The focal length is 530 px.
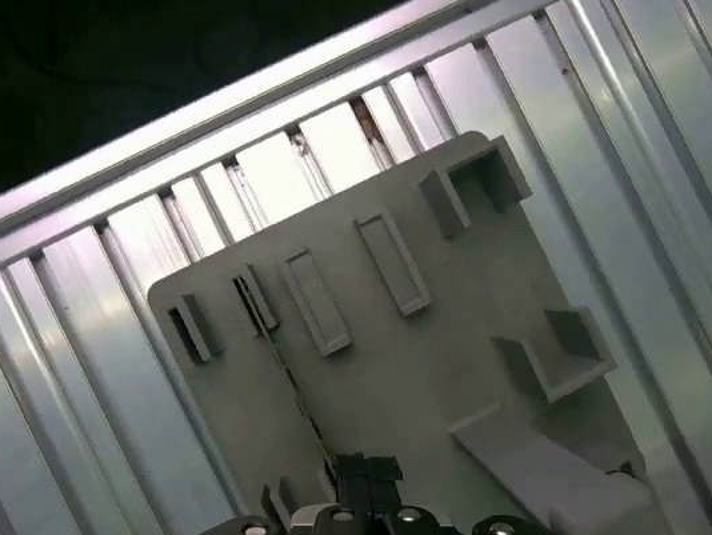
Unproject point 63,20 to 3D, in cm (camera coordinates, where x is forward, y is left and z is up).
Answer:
(110.1, 62.8, 53.0)

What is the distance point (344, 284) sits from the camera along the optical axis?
0.945 feet

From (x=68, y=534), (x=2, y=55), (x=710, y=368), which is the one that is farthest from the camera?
(x=2, y=55)

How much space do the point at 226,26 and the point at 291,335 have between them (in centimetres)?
104.1

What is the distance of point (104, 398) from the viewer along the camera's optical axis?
285mm

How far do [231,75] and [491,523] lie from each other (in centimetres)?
115.6

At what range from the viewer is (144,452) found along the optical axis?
0.934 ft

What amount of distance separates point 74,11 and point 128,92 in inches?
8.42

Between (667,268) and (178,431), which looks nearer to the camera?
(178,431)

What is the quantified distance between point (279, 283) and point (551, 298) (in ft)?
0.493

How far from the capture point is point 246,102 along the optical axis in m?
0.296

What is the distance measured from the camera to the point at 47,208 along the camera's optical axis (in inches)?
11.46

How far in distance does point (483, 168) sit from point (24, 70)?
1.178m

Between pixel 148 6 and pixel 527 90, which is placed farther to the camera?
pixel 148 6

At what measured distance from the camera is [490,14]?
0.309 m

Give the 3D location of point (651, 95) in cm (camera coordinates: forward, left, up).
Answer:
(31.8, -17.3, 10.1)

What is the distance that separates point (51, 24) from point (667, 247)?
1255 mm

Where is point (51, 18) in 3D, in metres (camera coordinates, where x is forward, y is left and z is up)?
(1.100, 0.654, 0.536)

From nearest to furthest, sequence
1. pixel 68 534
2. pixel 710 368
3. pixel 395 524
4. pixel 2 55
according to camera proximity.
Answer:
1. pixel 395 524
2. pixel 68 534
3. pixel 710 368
4. pixel 2 55

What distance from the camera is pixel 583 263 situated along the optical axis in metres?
0.307

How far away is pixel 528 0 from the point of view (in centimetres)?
31.1

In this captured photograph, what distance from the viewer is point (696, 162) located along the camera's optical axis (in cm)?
31.5

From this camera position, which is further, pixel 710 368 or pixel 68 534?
pixel 710 368
